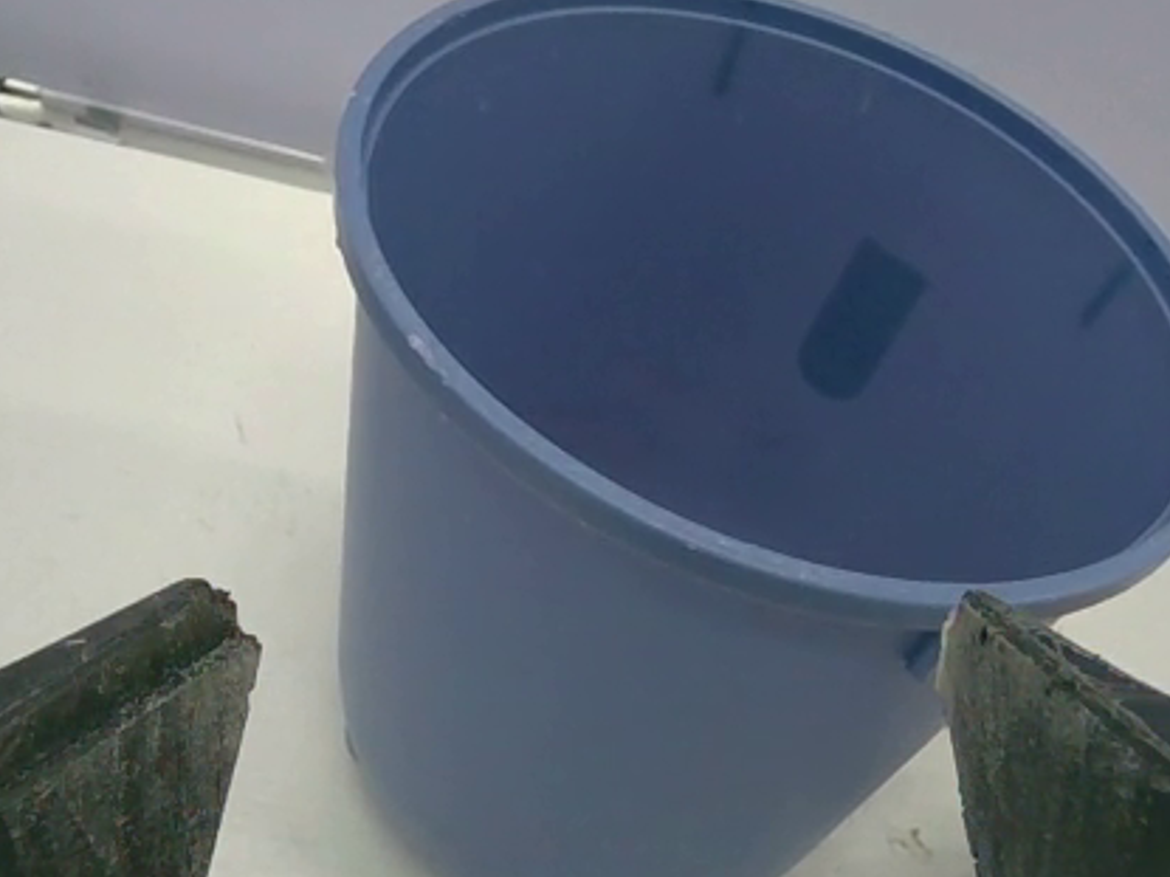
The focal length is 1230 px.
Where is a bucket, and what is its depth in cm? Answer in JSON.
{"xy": [680, 627], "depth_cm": 26.6}
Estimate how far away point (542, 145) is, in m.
0.399
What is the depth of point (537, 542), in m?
0.265
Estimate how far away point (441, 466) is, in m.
0.275
